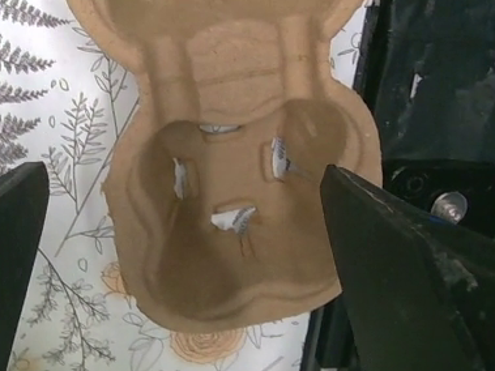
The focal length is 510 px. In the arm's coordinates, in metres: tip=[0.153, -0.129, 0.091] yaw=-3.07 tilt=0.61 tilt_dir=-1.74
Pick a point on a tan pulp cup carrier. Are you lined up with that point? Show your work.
Tan pulp cup carrier: at (230, 52)
Spot straight below the gripper: (168, 135)
Gap right in the picture ≈ 0.020 m
Gap up in the picture ≈ 0.031 m
Picture right, in the arm's axes = (cos(yaw), sin(yaw)) = (cos(-3.07), sin(-3.07)) = (-0.997, -0.072)
Picture up, in the arm's axes = (-sin(yaw), cos(yaw)) = (0.072, -0.997)
Move = gap right × picture right + gap up × picture up = 0.020 × (-0.997, -0.072) + 0.031 × (0.072, -0.997) = (-0.018, -0.032) m
Target = tip + move = (0.153, -0.129) + (-0.018, -0.032) = (0.135, -0.161) m
Distance to move = √((-0.018)² + (-0.032)²) = 0.037 m
Lined up (within 0.02 m)? 0.037 ≥ 0.02, so no
